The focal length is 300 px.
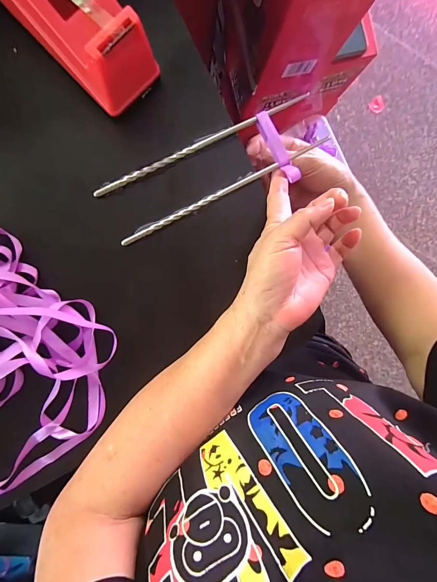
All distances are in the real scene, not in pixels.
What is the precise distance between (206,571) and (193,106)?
1.223ft

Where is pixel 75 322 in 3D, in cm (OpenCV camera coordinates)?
(-12.6, 2.8, 26.6)

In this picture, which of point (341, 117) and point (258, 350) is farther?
point (341, 117)

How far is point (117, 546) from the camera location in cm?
21.4

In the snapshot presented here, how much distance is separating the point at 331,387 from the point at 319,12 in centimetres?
39.1

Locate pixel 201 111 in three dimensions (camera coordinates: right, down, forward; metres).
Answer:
(-0.017, -0.181, 0.304)

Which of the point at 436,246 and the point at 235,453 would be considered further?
the point at 436,246

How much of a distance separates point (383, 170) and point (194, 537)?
128.6 cm

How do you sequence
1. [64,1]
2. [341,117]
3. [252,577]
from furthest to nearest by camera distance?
[341,117] > [64,1] > [252,577]

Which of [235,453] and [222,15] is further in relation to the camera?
[222,15]

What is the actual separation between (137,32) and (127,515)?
0.360 m

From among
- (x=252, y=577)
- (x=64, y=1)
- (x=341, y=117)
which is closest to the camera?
(x=252, y=577)

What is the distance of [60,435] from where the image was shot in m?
0.280

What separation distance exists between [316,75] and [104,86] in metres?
0.348

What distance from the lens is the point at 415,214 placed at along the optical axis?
1.148 metres

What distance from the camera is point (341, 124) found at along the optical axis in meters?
1.106

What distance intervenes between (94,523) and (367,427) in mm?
209

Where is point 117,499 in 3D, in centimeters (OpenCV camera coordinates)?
(-7.7, 15.8, 22.8)

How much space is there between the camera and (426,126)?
1.153m

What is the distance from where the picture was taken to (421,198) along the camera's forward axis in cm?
115.2

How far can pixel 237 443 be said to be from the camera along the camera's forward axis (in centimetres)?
22.7

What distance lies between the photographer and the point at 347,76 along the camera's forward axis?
0.518m

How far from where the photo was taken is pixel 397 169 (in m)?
1.131
